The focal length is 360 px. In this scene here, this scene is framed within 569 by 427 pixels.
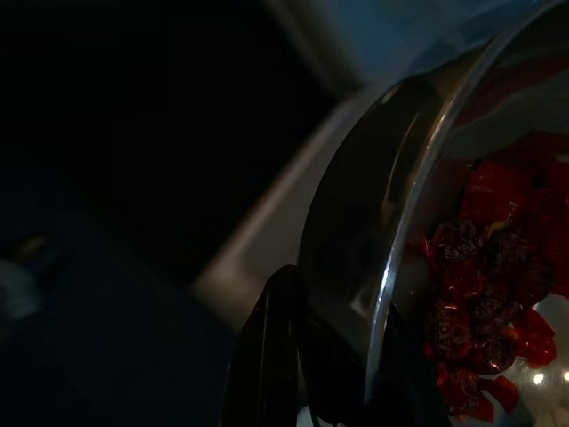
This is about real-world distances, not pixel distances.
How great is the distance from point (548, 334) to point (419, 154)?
138 millimetres

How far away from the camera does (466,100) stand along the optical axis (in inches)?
2.58

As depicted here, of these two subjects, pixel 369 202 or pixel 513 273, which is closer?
pixel 369 202

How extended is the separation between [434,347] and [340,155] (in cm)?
9.6

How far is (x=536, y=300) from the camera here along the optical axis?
0.139 m

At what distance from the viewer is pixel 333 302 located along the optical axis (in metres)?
0.070

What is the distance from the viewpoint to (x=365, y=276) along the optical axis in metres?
0.065

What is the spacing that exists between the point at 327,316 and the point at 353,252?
0.046 ft

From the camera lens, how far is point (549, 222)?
140mm

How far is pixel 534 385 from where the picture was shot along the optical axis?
15.6cm

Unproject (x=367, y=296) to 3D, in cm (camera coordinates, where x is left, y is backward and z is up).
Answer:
(-1.5, -6.4, -1.6)

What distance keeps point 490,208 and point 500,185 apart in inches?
0.43

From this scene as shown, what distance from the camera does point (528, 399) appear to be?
15.5 centimetres

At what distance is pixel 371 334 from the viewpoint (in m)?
0.063

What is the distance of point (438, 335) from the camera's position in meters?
0.137

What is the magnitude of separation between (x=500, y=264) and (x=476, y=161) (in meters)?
0.042

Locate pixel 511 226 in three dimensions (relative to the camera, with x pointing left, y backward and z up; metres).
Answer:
(-0.088, -0.139, -0.007)

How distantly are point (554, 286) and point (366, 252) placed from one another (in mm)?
118

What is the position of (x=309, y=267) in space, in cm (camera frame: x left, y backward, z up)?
(-0.5, -7.9, -1.3)

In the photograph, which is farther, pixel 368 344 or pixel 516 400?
pixel 516 400
